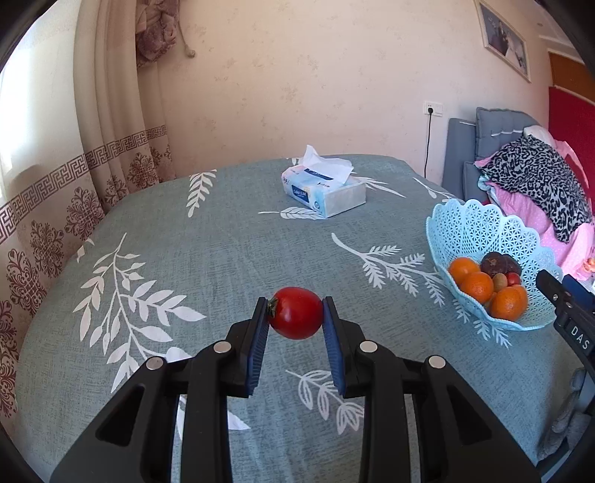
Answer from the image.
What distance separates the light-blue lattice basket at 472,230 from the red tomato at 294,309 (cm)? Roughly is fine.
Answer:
Approximately 31 cm.
